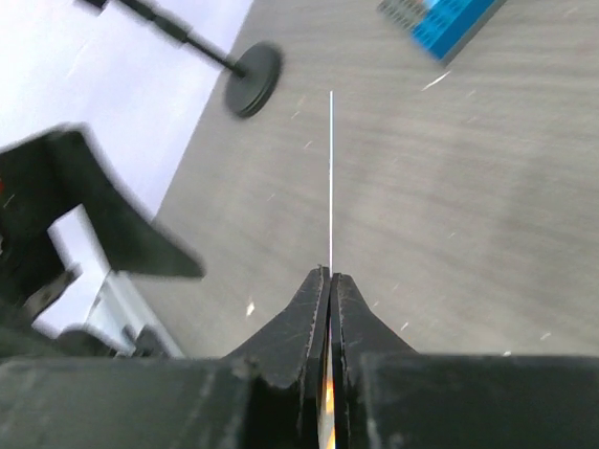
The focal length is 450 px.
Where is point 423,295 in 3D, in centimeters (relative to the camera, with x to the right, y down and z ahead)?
(9.5, 5.4, 33.6)

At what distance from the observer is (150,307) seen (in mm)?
658

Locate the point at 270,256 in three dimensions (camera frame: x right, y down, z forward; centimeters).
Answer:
(-2.9, 3.5, 48.7)

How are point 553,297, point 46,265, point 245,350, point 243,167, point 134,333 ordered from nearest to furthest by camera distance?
point 245,350 → point 553,297 → point 46,265 → point 243,167 → point 134,333

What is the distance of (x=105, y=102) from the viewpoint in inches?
27.47

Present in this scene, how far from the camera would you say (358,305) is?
0.361ft

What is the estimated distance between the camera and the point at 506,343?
28.0 centimetres

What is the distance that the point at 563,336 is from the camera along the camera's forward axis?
256mm

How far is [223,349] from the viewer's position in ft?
1.642

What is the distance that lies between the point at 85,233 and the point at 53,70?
0.249 meters

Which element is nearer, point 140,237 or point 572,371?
point 572,371

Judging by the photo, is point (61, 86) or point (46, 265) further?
point (61, 86)

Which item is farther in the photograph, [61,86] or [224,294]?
[61,86]

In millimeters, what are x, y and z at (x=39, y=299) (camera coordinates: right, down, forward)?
(-155, 45, 283)

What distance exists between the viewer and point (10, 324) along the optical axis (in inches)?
8.29

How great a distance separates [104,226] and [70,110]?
0.460 m

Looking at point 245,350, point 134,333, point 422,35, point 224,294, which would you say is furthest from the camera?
point 134,333

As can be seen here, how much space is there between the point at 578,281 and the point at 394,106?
0.231 m

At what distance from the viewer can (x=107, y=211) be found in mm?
291

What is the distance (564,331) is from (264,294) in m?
0.294

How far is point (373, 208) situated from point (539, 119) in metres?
0.152

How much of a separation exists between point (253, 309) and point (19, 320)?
0.929 ft

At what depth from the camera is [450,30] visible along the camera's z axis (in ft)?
1.202
